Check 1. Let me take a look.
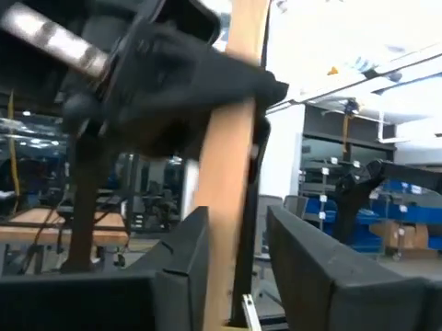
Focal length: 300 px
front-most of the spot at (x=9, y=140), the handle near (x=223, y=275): handle near (x=223, y=275)
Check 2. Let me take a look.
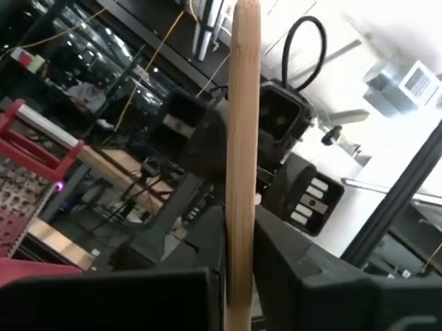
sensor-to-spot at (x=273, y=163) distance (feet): 0.9
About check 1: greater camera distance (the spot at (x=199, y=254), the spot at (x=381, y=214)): spot at (x=381, y=214)
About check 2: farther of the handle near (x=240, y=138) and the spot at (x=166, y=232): spot at (x=166, y=232)
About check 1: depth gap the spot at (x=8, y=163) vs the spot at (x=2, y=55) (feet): 11.9
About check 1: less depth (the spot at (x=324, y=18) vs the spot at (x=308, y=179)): spot at (x=324, y=18)
